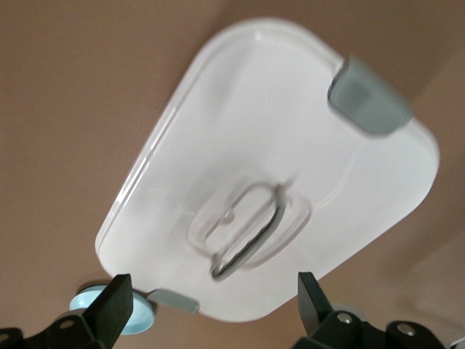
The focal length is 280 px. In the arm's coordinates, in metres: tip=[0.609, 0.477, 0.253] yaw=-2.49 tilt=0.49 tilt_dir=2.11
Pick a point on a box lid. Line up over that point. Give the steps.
Box lid: pixel (268, 145)
Where the gripper would land: (226, 178)
Offset right in the picture ≈ 0.035 m
Offset up in the picture ≈ 0.033 m
Picture right, in the arm's axes = (cos(yaw), sin(yaw)) = (cos(-2.49), sin(-2.49)) = (-0.795, -0.606)
Picture up, in the arm's axes = (-sin(yaw), cos(yaw)) = (0.606, -0.795)
Move = offset right · picture right + offset up · picture up = 0.035 · (-0.795, -0.606) + 0.033 · (0.606, -0.795) = (-0.008, -0.047) m
Target = tip + move = (0.609, 0.477) + (-0.008, -0.047) = (0.601, 0.430) m
Length of the move = √((-0.008)² + (-0.047)²) = 0.048 m
Lined up before the move (within 0.02 m)? 0.048 ≥ 0.02, so no
